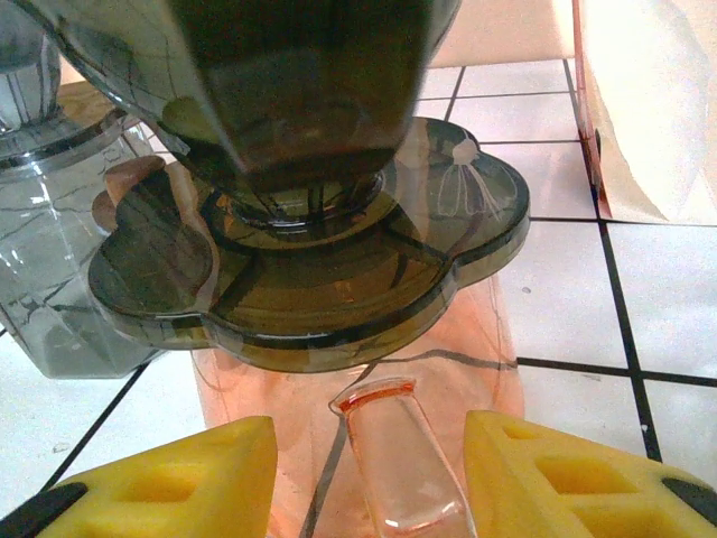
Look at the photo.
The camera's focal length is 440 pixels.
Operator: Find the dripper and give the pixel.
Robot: column 303, row 123
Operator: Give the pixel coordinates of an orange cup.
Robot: column 482, row 370
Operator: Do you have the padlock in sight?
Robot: nope
